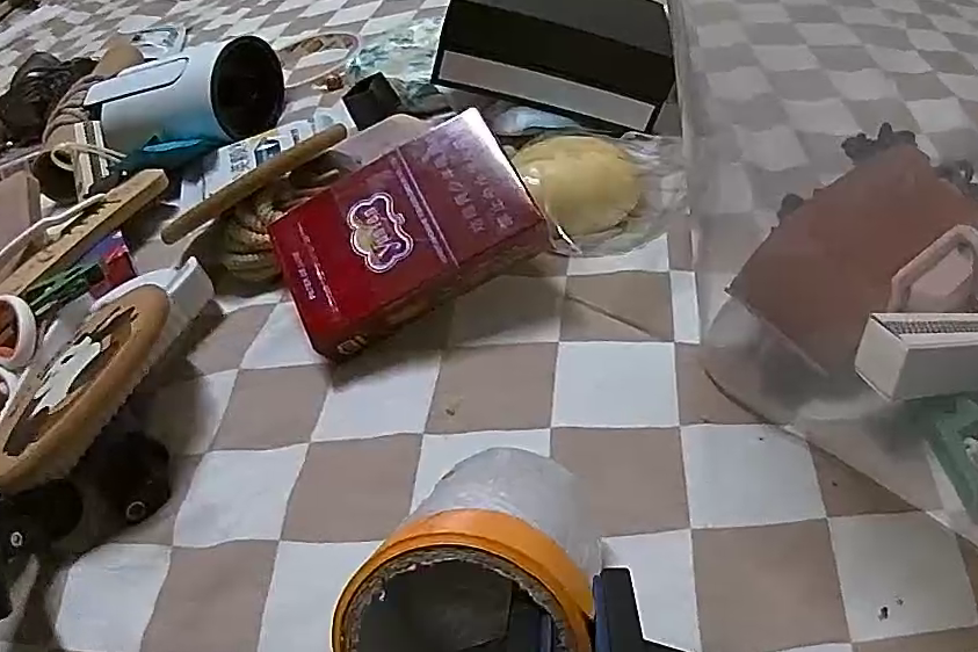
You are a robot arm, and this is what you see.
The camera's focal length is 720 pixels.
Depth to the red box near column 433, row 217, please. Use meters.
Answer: ~0.23 meters
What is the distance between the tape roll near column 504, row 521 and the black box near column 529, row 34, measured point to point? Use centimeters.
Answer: ~27 centimeters
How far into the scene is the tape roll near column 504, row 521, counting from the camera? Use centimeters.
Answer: ~11 centimeters
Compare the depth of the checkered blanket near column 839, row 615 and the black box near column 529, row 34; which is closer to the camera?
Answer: The checkered blanket
